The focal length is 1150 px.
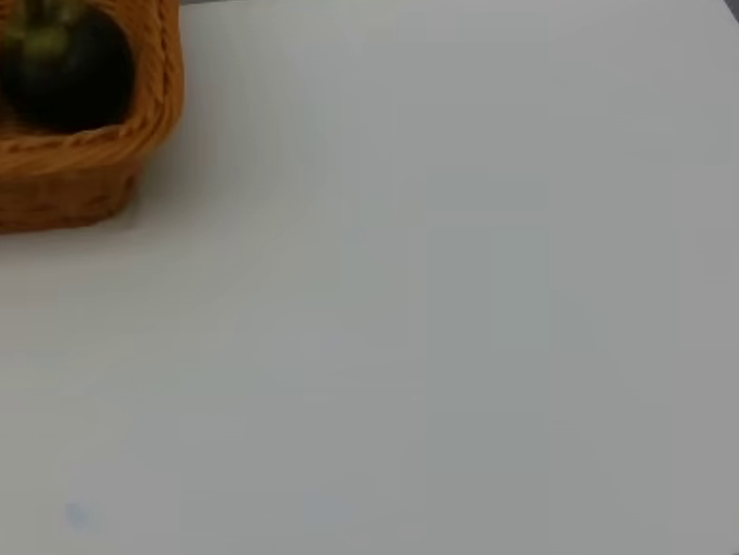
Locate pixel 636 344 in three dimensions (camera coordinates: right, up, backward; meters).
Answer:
(0.111, -0.028, -0.492)

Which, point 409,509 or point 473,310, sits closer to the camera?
point 409,509

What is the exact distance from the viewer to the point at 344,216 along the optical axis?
1.798 feet

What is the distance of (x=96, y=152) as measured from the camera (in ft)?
1.60

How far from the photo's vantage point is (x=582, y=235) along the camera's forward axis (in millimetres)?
539

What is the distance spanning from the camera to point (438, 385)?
1.561 feet

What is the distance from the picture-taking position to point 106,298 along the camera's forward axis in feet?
1.67

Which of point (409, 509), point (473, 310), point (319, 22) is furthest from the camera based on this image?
point (319, 22)

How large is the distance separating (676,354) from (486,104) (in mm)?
183

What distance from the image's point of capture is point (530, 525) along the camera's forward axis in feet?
1.41

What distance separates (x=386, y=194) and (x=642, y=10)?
210 millimetres

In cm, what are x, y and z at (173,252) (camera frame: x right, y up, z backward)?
(-9.0, 1.2, -53.1)

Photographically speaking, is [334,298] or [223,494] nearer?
[223,494]

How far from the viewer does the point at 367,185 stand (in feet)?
1.85

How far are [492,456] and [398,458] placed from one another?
3.6cm

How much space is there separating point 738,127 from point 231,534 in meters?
0.34

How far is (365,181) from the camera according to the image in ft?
1.86

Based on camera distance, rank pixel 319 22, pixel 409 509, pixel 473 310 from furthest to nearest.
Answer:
1. pixel 319 22
2. pixel 473 310
3. pixel 409 509

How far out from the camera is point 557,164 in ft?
1.89

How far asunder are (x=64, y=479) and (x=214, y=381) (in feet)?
0.24

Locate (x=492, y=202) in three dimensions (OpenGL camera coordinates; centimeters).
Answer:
(5.8, 3.5, -55.5)

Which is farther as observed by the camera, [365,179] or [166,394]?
[365,179]

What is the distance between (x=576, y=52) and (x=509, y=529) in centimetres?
30.7
